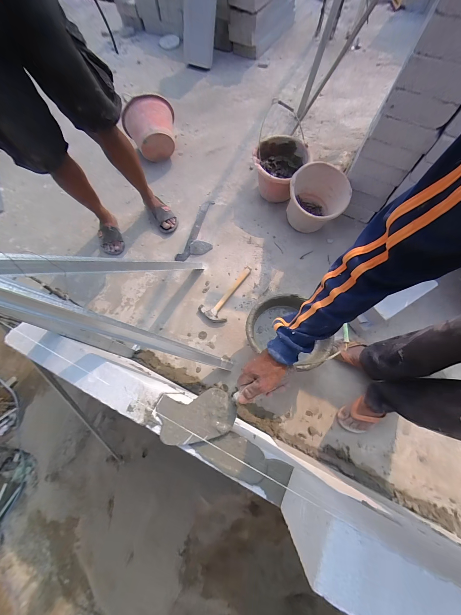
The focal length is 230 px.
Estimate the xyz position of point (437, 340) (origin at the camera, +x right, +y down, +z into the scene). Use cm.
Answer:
(48.0, 7.6, 53.7)

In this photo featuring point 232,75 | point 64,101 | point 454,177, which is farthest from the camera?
point 232,75

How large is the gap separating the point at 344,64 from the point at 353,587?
2.760m

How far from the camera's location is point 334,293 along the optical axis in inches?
13.77

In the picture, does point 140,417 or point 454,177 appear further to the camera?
point 140,417

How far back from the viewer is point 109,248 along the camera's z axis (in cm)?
118.1

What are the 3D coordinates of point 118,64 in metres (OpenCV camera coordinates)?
(-0.896, -1.947, 1.863)

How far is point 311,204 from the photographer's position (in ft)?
4.087

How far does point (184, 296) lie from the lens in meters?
1.093

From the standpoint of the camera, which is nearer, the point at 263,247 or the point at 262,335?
the point at 262,335

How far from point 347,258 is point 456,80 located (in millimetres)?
818

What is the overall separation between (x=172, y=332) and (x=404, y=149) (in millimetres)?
1136

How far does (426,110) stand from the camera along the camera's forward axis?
0.744m

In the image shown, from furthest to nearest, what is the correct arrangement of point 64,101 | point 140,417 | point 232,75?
point 232,75 > point 64,101 > point 140,417

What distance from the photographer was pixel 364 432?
85.1 centimetres

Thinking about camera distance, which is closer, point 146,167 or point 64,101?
point 64,101

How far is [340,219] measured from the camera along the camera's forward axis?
124.9cm

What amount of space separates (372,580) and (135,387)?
468mm

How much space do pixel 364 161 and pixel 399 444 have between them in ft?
3.622

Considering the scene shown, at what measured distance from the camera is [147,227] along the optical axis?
124.7 cm

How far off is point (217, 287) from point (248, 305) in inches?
6.61

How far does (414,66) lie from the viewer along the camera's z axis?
26.91 inches

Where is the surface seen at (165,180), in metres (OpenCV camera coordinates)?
(-0.373, -0.731, 1.341)
